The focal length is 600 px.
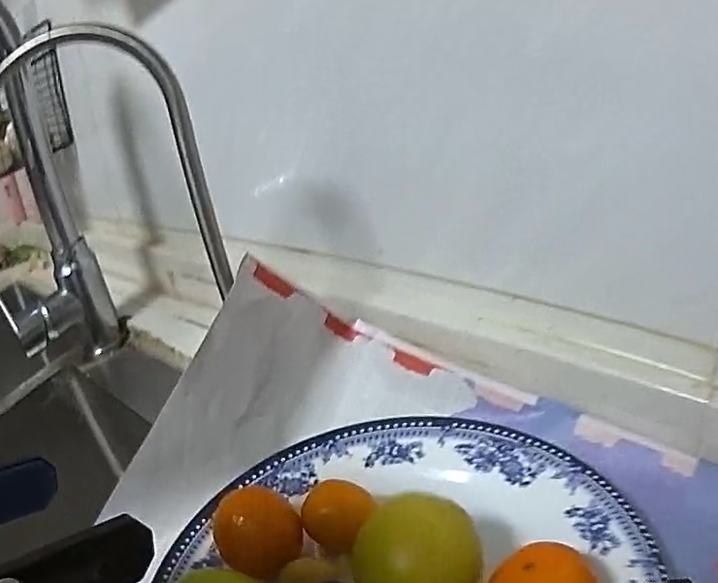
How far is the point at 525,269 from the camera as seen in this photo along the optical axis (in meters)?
0.289

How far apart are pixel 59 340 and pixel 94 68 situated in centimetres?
26.1

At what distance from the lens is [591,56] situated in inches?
8.61

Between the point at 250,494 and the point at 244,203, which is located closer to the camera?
the point at 250,494

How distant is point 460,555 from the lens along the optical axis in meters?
0.200

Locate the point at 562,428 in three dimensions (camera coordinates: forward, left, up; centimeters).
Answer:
(27.1, -9.8, -6.5)

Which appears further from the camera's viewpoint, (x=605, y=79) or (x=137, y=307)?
(x=137, y=307)

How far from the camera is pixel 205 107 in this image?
42.3cm

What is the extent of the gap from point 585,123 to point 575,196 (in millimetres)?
35

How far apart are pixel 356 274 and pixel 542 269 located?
133 millimetres

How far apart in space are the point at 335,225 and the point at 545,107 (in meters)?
0.167

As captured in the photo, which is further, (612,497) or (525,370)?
(525,370)

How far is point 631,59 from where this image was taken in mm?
207

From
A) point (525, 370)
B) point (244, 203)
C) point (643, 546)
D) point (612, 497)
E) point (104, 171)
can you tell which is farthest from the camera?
point (104, 171)

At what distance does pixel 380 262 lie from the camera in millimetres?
363

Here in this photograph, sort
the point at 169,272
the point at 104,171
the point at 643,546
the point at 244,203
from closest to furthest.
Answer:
the point at 643,546, the point at 244,203, the point at 169,272, the point at 104,171

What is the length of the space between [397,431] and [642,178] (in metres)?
0.169

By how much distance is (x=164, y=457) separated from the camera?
29.2 cm

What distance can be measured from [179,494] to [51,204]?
30.8 cm

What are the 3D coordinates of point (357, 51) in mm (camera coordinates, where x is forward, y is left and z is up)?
(304, 7, 129)

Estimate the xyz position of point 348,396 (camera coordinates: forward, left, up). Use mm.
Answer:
(322, 6, -56)

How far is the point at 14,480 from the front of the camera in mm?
162

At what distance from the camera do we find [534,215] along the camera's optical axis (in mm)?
273
